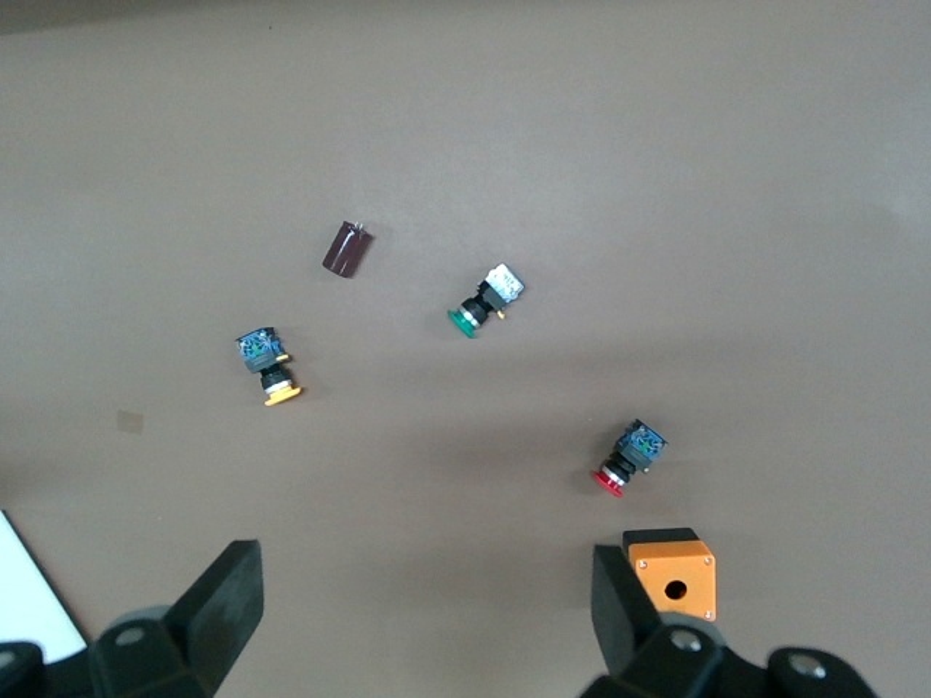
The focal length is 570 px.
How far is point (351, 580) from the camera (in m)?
0.640
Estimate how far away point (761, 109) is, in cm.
54.8
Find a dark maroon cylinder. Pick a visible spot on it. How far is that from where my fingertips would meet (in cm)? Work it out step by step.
Where the fingertips would meet: at (432, 556), depth ≈ 16.4 cm
Dark maroon cylinder: at (346, 250), depth ≈ 56.4 cm
Forward = object depth − fingertip depth = 56.4 − 16.4 = 40.0 cm
Right of the fingertips ≈ -11.2 cm
Down from the fingertips ≈ -16.1 cm
Total distance = √(forward² + right² + down²) = √(40.0² + (-11.2)² + (-16.1)²) = 44.5 cm
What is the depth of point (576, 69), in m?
0.552
